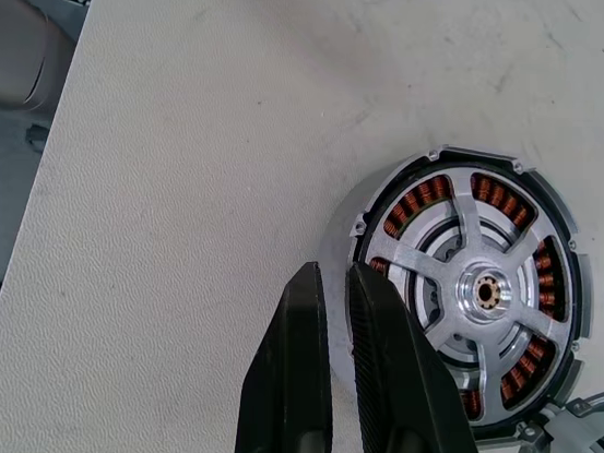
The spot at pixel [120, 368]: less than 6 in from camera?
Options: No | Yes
Yes

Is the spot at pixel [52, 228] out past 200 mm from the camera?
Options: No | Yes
No

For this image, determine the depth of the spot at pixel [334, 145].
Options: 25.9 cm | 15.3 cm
15.3 cm

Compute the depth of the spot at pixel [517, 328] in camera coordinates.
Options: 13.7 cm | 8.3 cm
13.7 cm

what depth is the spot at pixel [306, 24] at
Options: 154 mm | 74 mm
154 mm

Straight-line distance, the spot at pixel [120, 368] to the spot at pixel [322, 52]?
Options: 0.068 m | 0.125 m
0.125 m

